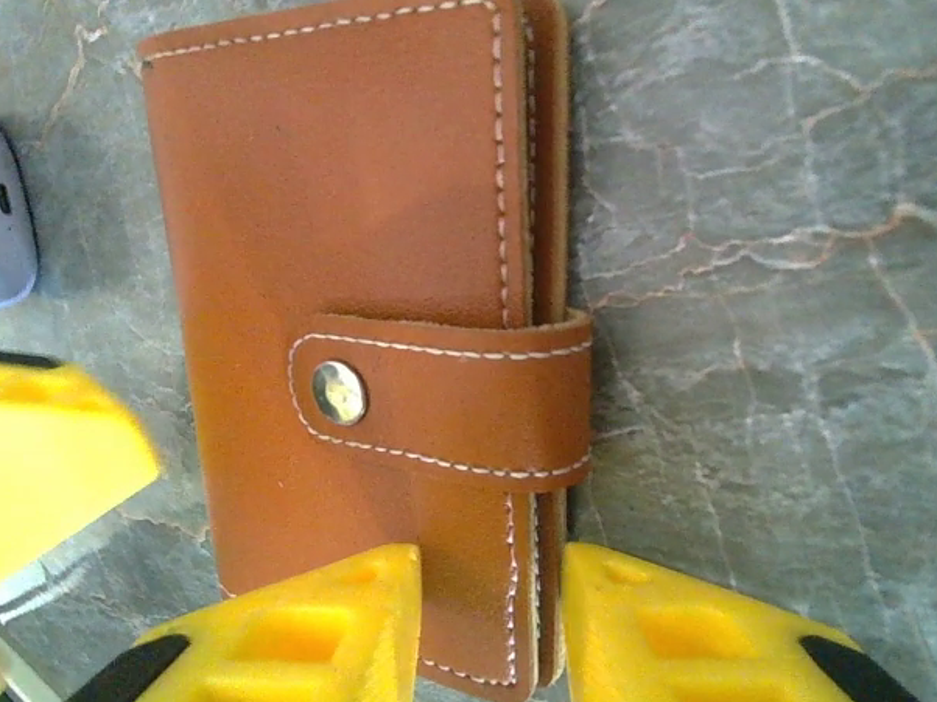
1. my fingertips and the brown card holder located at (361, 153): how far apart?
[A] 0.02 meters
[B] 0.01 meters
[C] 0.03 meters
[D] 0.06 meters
D
